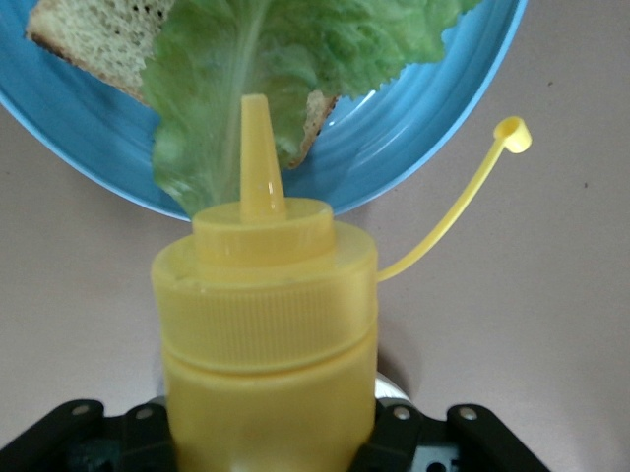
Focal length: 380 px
Roughly how much farther back than the surface at (65,33) is the surface at (460,345)? (in mm) Number only.
132
The surface at (458,297) from the surface at (394,16), distance? (in mm) Number only.
172
What distance is there between the surface at (109,235) and the surface at (559,279)? (in mm) Number only.
267
Distance of the surface at (109,235) from the lens? (in mm) Number only.
202
How far away from the viewer does the surface at (380,307) sit? (in mm) Number only.
241
Depth reading at the surface at (458,297)? (in mm) Number only.
241
